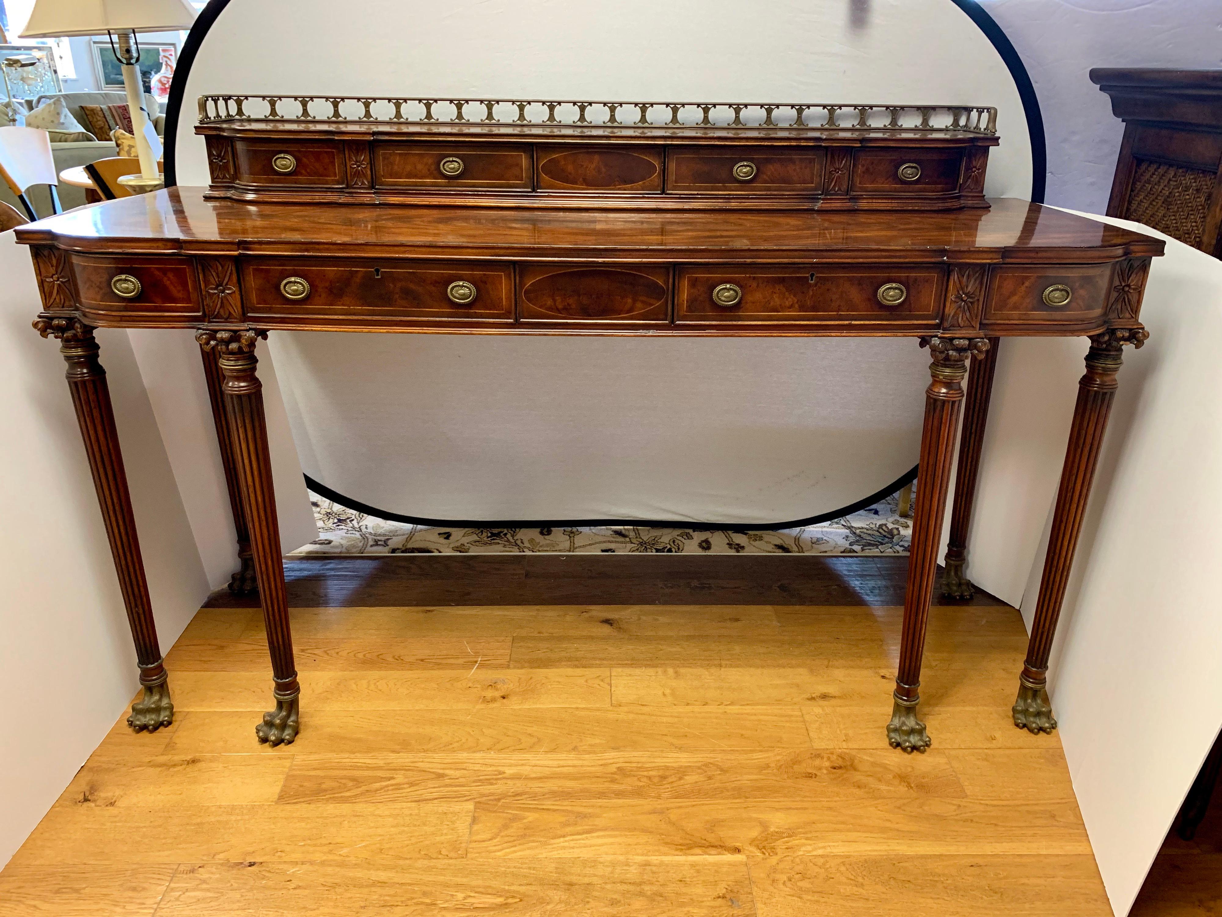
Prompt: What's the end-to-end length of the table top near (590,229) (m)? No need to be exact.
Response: Probably 1.8 metres.

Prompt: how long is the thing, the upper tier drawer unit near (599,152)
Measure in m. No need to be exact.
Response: I'd say 1.4 metres.

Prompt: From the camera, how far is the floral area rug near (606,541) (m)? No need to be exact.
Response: Roughly 2.8 metres from the viewpoint.

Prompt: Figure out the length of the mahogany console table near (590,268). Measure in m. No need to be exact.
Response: Looks like 1.8 metres.

